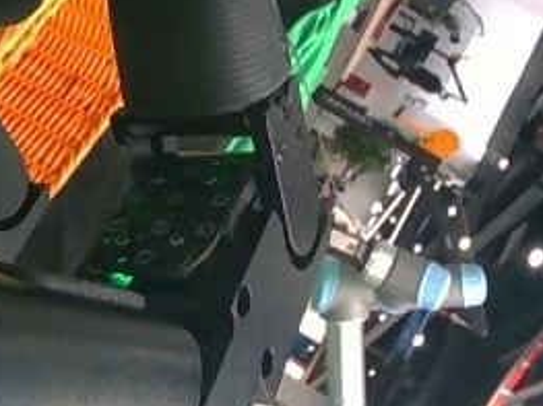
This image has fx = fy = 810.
[INFO] pixel (13, 85) observed depth: 53.2 cm
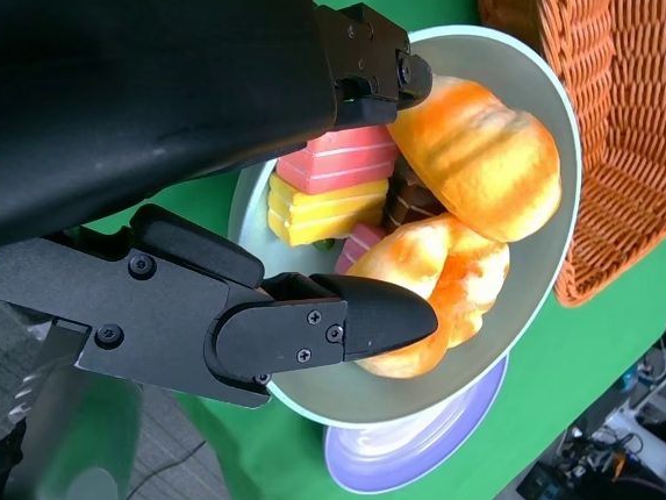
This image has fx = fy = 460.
[INFO] pixel (380, 436) observed depth: 40.4 cm
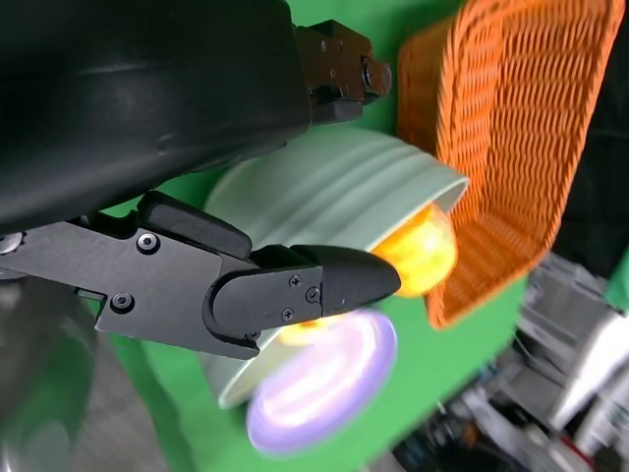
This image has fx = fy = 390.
[INFO] pixel (536, 417) observed depth: 259.8 cm
